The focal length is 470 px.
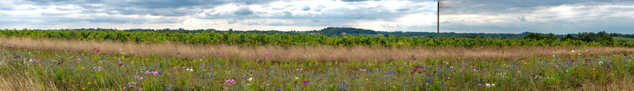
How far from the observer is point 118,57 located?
13.0 m

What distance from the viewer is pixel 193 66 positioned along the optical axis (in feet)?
34.6

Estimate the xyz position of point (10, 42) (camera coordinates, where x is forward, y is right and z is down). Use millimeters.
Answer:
(18766, -12010, -124)

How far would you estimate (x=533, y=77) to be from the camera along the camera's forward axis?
809 centimetres

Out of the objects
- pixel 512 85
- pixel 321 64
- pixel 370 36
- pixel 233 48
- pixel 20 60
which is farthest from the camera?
pixel 370 36

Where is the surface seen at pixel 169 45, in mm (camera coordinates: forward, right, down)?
(16148, -4984, -12)

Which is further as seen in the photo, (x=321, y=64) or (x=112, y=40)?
(x=112, y=40)

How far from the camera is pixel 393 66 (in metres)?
9.94

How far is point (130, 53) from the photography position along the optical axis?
1383 cm

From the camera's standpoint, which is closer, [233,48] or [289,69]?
[289,69]

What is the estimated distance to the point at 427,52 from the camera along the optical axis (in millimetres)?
14336

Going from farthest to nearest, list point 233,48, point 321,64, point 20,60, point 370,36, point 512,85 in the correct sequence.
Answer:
point 370,36 → point 233,48 → point 321,64 → point 20,60 → point 512,85

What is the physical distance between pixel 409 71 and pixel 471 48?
30.8 ft

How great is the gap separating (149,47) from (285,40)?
4.91 metres

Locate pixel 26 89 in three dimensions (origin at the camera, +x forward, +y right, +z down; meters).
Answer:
(6.38, -3.87, 0.59)

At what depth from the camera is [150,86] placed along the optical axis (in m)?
6.56

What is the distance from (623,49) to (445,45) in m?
7.11

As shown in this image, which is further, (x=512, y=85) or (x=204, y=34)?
(x=204, y=34)

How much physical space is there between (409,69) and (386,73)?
3.56 feet

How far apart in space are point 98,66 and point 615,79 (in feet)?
28.8

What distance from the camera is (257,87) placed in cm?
651

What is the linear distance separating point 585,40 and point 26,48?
89.4ft

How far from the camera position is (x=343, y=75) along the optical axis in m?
8.13
